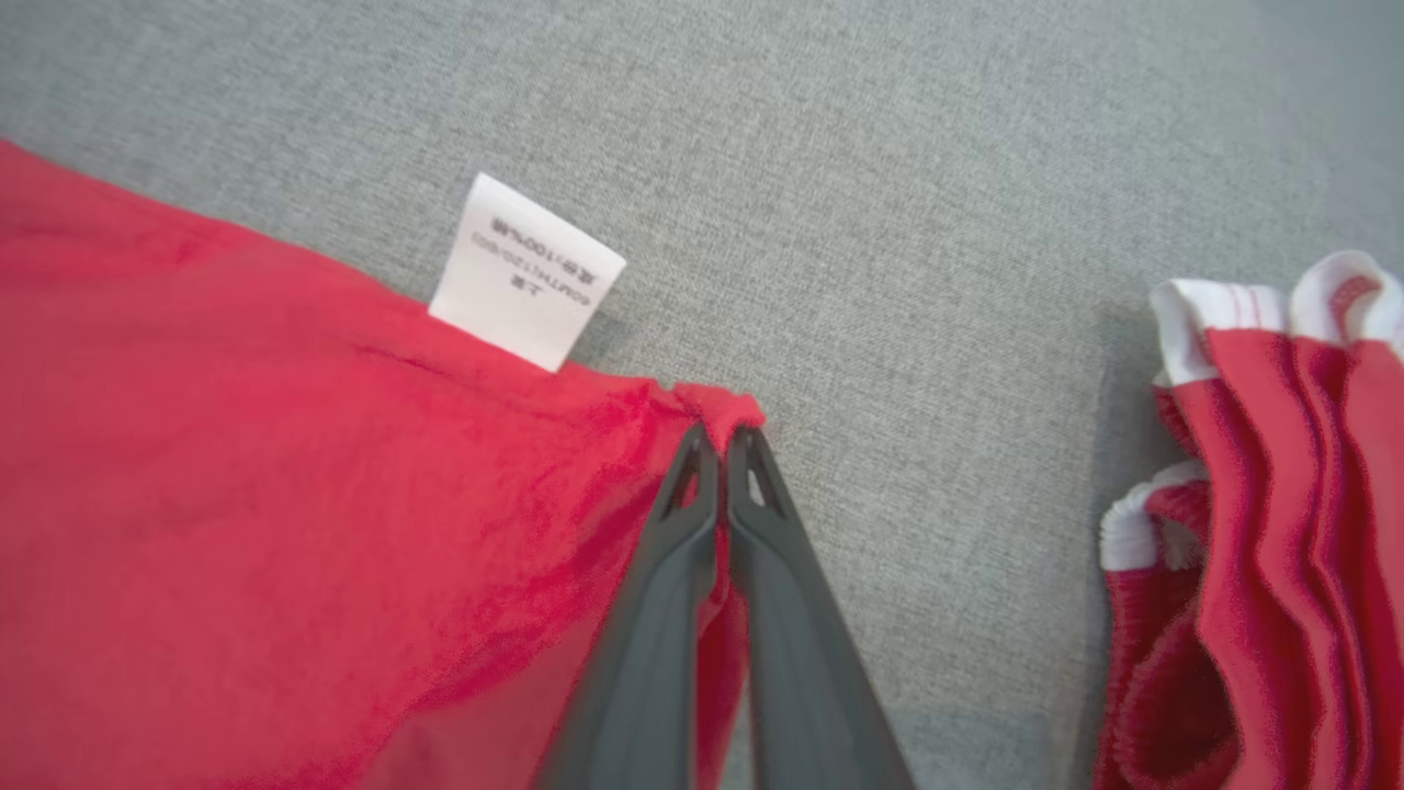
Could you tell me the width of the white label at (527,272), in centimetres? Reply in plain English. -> Maybe 2.6cm.
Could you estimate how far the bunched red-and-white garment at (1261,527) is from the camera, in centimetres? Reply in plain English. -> That's 9.8cm.
